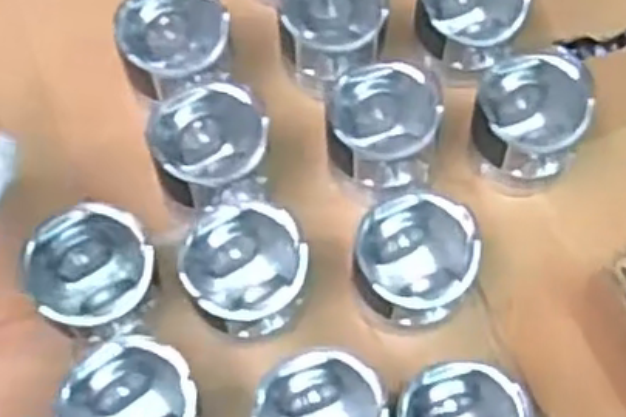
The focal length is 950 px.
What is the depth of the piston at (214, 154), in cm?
69.6
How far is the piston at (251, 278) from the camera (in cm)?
65.4
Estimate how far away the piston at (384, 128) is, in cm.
70.8
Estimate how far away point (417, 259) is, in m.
0.63
